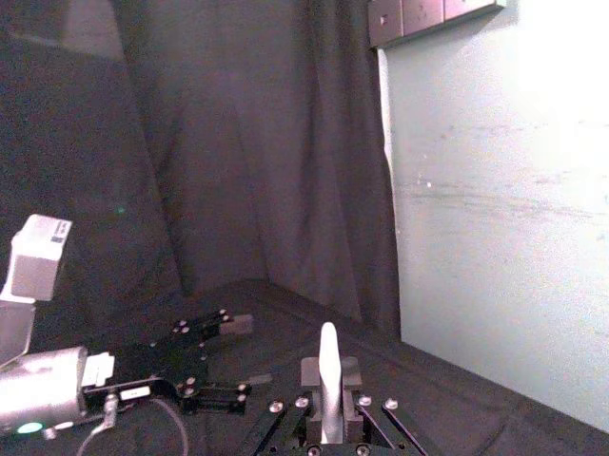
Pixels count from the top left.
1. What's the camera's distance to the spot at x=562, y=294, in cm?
About 63.8 cm from the camera.
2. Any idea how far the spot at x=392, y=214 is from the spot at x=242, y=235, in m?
I get 0.345 m.
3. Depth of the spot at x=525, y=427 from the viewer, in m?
Approximately 0.367 m.
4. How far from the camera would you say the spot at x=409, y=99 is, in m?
Depth: 0.792 m.
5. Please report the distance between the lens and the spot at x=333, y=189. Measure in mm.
Roughly 867 mm from the viewpoint.
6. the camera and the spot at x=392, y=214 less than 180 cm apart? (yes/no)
Yes.
